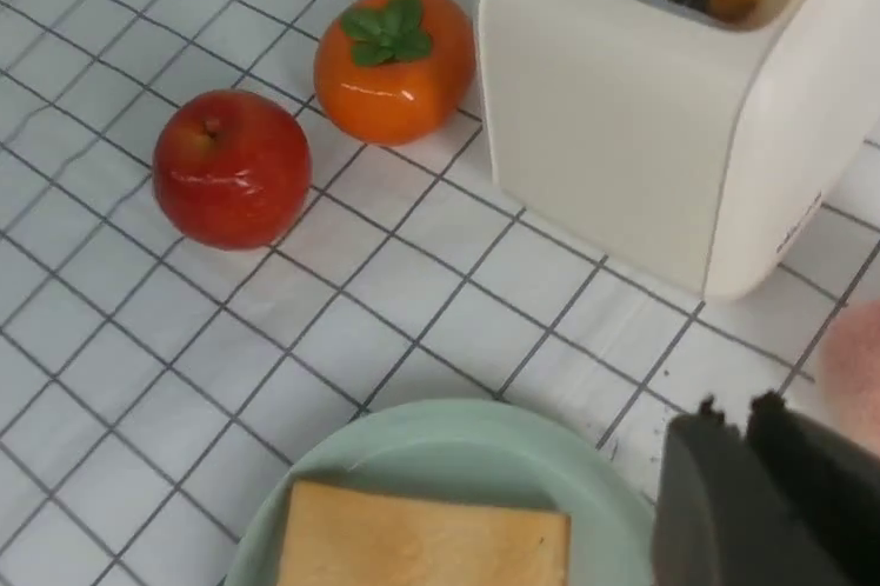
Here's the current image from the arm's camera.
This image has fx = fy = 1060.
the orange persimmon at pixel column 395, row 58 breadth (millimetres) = 88
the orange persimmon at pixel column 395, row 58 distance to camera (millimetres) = 534
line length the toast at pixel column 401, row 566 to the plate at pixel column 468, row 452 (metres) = 0.069
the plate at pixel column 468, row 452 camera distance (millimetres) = 467
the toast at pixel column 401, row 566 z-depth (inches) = 16.4
